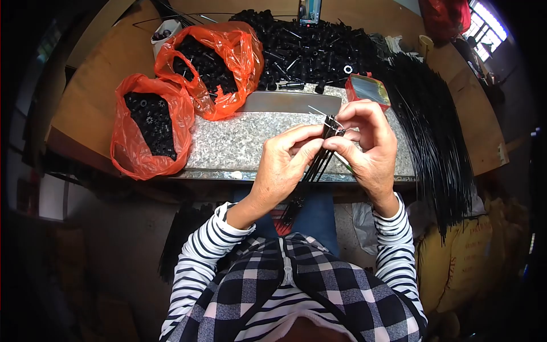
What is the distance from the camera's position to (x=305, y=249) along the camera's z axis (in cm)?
33.8

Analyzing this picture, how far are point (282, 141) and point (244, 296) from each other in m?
0.198

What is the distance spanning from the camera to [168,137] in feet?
1.180

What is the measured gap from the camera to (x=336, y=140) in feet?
0.547

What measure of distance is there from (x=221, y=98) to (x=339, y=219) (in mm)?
1020

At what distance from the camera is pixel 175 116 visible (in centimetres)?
32.3

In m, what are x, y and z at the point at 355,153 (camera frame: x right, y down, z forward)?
(0.085, -0.020, 0.172)

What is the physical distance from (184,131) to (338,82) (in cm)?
43.9

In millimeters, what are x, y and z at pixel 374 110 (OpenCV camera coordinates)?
(97, -60, 143)

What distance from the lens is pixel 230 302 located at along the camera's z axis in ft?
0.548

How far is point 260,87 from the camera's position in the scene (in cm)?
41.0

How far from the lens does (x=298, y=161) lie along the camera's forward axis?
0.204 metres

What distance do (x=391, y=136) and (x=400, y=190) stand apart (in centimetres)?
87.7

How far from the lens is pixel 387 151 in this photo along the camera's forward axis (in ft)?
0.498

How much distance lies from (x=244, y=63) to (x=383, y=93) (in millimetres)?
414

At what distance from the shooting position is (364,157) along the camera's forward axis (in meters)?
0.171

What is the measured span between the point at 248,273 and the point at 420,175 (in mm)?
518

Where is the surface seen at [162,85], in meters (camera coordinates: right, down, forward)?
(-0.254, -0.195, 0.296)
